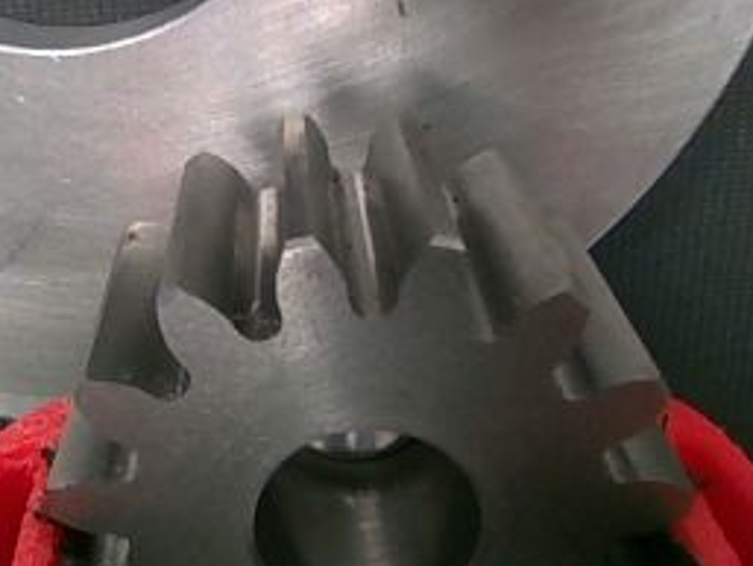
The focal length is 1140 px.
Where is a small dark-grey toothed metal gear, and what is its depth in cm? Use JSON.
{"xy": [373, 423], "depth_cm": 7.2}
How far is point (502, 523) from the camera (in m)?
0.074
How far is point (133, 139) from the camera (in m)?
0.111
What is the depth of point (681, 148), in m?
0.107
